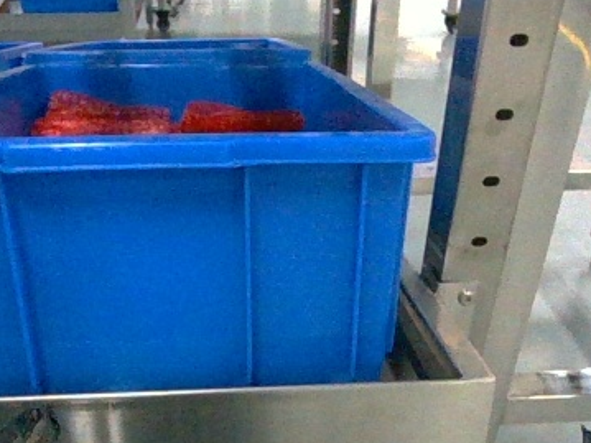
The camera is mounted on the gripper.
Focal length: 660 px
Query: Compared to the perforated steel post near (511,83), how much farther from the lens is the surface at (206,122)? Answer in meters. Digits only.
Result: 0.266
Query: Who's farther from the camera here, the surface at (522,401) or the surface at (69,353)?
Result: surface at (522,401)
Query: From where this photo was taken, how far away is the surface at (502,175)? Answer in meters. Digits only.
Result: 0.491
